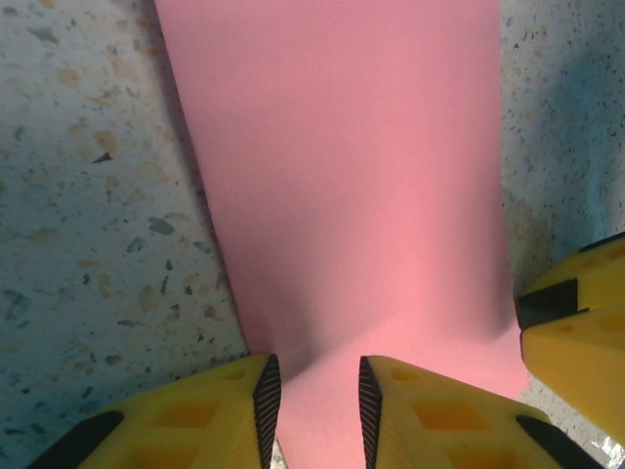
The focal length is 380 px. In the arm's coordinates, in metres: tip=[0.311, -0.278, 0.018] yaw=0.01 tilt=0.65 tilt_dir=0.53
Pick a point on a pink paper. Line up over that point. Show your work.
Pink paper: at (344, 116)
Going straight down, the gripper lands at: (303, 362)
Offset right in the image ≈ 0.012 m
Offset up in the image ≈ 0.062 m
Image right, in the arm's axes = (cos(yaw), sin(yaw)) = (cos(0.01), sin(0.01)) = (1.000, 0.010)
Image up, in the arm's axes = (-sin(yaw), cos(yaw)) = (-0.010, 1.000)
Move = offset right × image right + offset up × image up = 0.012 × (1.000, 0.010) + 0.062 × (-0.010, 1.000) = (0.011, 0.062) m
New position = tip + move = (0.311, -0.278) + (0.011, 0.062) = (0.322, -0.216) m
Distance to move = √(0.011² + 0.062²) = 0.063 m
Already lined up (within 0.02 m)? 0.063 ≥ 0.02, so no
